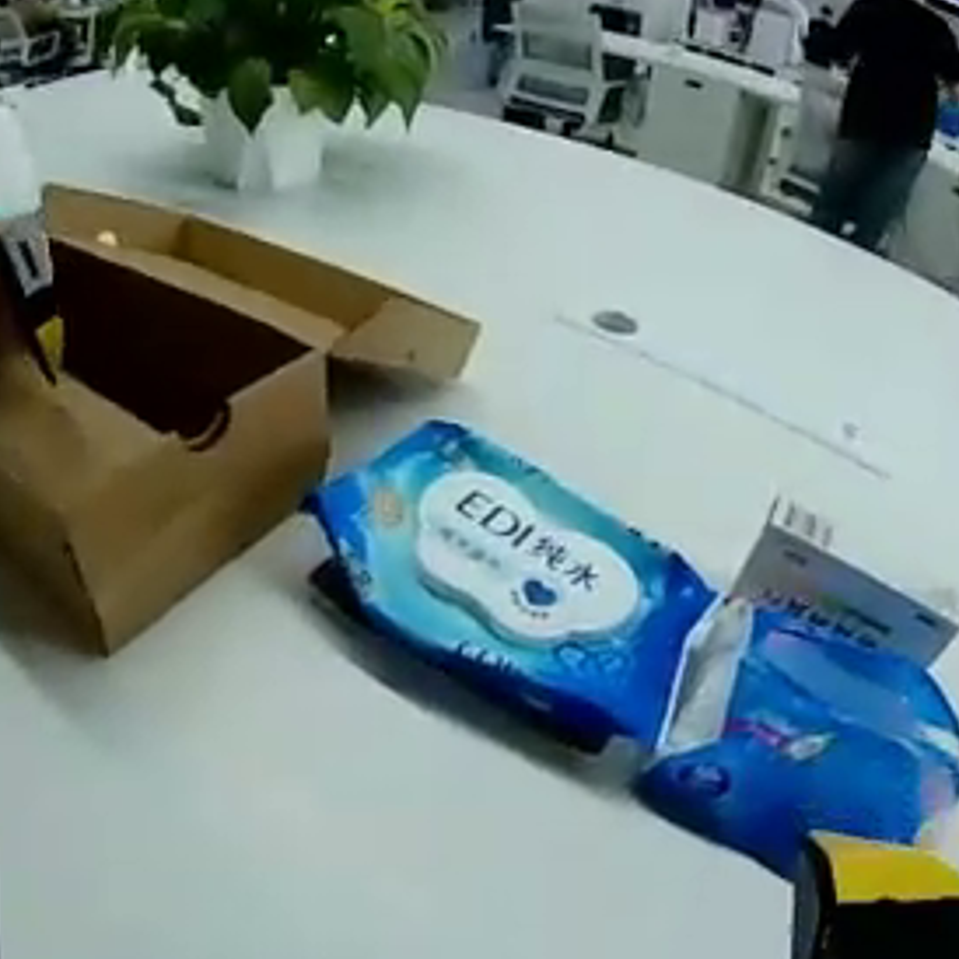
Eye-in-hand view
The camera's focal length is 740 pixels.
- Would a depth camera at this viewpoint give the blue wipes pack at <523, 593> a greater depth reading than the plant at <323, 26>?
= no
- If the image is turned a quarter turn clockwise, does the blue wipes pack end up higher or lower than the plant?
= lower
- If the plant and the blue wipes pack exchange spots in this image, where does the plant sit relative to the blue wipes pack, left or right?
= right
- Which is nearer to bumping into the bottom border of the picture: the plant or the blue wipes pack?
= the blue wipes pack
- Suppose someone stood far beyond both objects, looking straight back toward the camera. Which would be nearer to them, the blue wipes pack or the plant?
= the plant
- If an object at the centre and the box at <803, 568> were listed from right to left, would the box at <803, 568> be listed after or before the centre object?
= before
